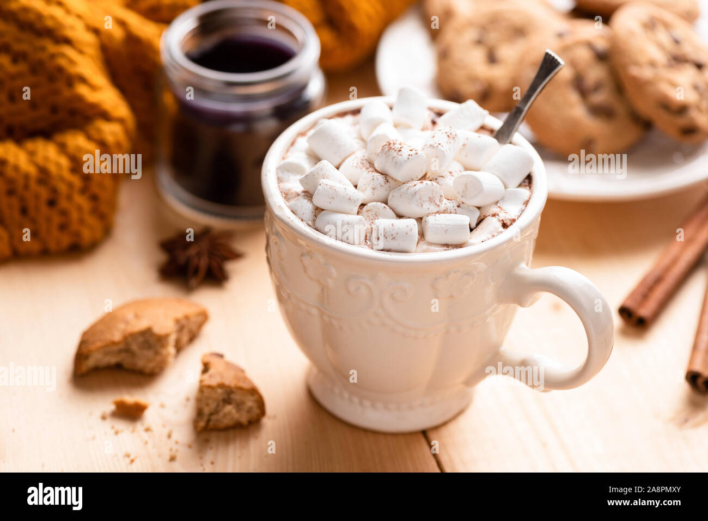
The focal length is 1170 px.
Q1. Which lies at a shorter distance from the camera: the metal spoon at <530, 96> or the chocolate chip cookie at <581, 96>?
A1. The metal spoon.

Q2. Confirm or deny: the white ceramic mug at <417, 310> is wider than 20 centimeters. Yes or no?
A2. No.

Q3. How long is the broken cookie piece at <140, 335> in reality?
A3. 5 centimeters.

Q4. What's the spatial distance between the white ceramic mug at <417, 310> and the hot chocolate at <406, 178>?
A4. 4 centimeters.

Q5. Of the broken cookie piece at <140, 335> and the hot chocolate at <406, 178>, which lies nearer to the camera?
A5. The hot chocolate.

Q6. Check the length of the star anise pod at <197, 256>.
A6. 3 centimeters.

